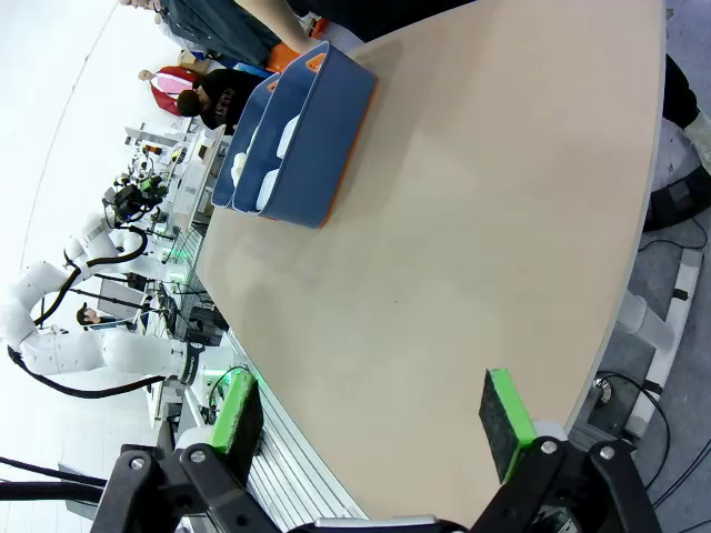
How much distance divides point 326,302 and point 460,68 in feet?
1.115

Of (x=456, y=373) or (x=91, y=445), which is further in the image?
(x=91, y=445)

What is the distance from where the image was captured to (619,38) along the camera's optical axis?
0.249m

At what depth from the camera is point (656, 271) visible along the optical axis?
809 millimetres

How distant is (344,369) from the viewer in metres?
0.456

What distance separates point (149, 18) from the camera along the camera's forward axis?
13.813 ft

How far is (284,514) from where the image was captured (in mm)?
760

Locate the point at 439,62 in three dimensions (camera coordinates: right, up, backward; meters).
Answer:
(0.105, 0.268, -0.453)

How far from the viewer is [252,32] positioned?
1899 mm

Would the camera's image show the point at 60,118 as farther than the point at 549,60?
Yes

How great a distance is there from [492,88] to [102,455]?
4091 mm

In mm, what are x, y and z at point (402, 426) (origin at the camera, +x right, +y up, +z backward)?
(44, -144, -359)

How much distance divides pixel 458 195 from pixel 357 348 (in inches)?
7.87

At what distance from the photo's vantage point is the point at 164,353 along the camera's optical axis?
1.027 metres

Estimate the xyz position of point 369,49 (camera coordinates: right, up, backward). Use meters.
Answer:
(0.023, 0.398, -0.633)

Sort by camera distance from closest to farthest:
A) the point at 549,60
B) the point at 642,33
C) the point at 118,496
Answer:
the point at 118,496
the point at 642,33
the point at 549,60

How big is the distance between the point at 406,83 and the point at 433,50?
0.201 feet

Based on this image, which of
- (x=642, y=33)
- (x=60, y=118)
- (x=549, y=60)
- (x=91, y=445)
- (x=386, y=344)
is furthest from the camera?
(x=60, y=118)

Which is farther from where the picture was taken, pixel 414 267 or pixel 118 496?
pixel 414 267

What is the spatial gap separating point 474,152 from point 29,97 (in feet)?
17.986

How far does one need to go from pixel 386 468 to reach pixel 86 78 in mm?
5723

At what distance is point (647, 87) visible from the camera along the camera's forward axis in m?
0.226

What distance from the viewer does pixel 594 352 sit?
233 millimetres
